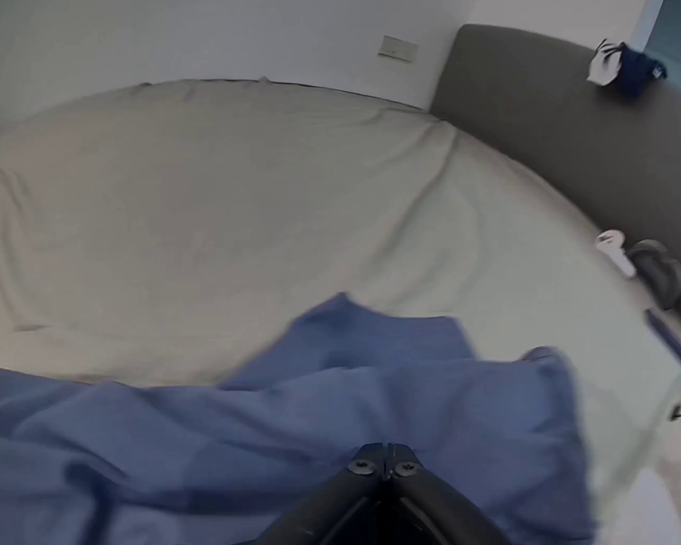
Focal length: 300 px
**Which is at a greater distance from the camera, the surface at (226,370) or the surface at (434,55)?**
The surface at (434,55)

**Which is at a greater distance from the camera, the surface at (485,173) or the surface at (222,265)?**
The surface at (485,173)

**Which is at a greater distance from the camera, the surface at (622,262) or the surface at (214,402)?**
The surface at (622,262)

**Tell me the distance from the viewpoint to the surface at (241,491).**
Around 0.108 m

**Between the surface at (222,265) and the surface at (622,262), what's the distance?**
Around 0.743 m

